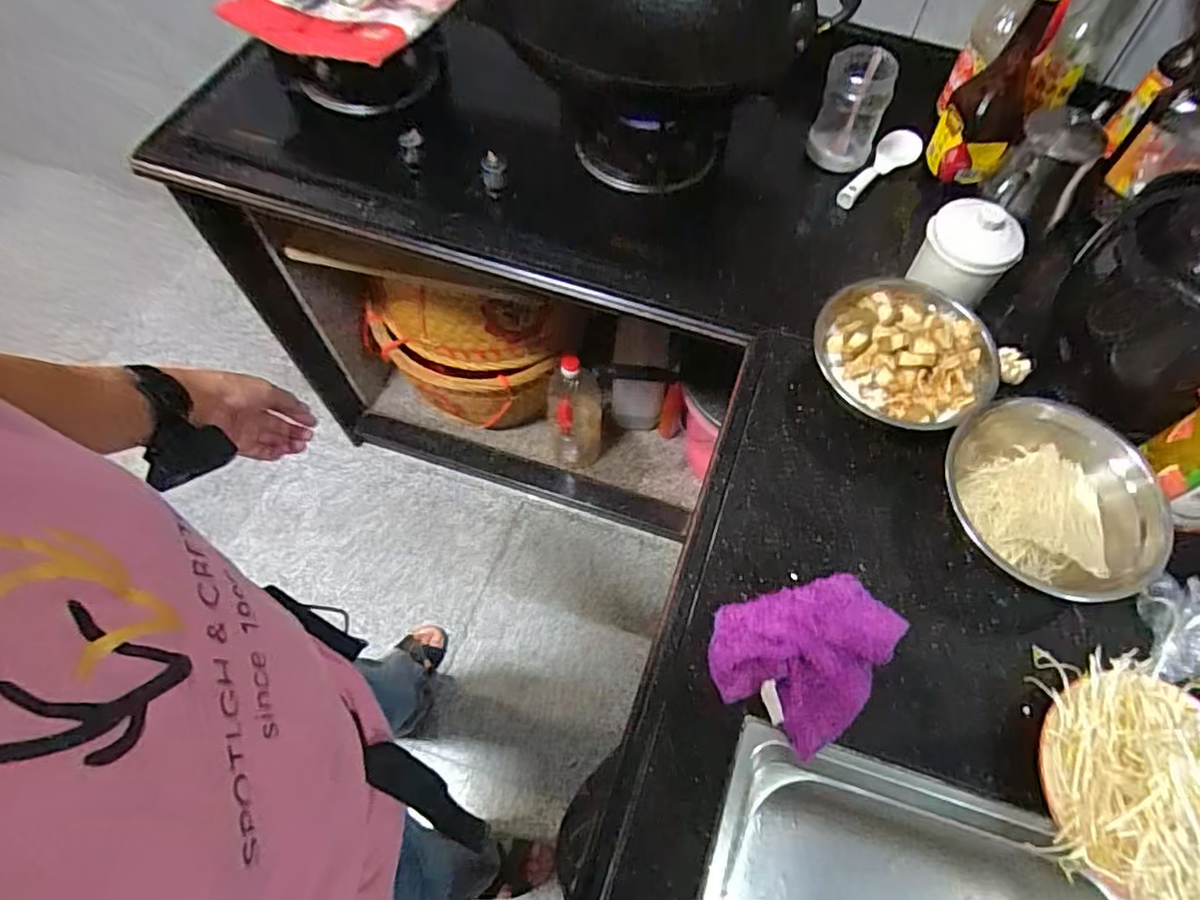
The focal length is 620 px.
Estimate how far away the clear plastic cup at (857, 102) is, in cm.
92.3
